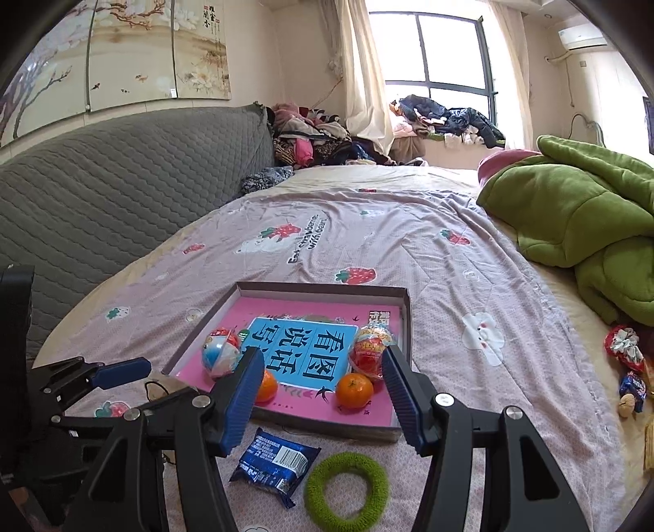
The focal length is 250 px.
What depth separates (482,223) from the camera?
535mm

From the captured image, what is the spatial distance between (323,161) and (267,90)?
1.10 metres

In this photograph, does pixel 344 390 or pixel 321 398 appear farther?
pixel 321 398

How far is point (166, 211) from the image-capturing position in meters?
0.84

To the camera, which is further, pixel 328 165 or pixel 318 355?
pixel 328 165

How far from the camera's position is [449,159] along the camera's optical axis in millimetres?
2226

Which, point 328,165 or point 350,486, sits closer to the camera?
point 350,486

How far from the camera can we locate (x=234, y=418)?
0.244 ft

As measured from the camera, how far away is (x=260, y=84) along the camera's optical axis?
171.4cm

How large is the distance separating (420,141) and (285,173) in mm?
1696

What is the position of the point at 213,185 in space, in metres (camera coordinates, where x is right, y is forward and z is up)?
(-0.558, 1.106, 0.510)

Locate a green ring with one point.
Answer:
(348, 487)

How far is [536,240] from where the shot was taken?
16.68 inches

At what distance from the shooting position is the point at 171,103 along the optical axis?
0.94 metres

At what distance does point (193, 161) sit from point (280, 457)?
4.005 feet

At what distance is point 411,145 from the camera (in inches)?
86.85

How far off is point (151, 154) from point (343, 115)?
2.08 m

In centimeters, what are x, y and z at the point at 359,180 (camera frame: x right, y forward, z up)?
(16.6, 113.7, 51.3)
